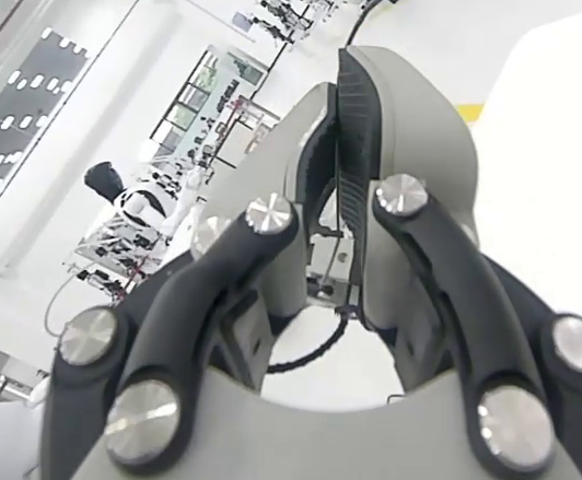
depth separation pixel (241, 354) to pixel (514, 18) ... 216.9 cm
which farther pixel (386, 456) or pixel (381, 86) ... pixel (381, 86)
farther from viewpoint pixel (402, 274) vs pixel (468, 107) ... pixel (468, 107)
depth reading for pixel (560, 413) ... 7.1 cm
Distance (pixel (241, 354), pixel (560, 413)) ... 4.6 cm
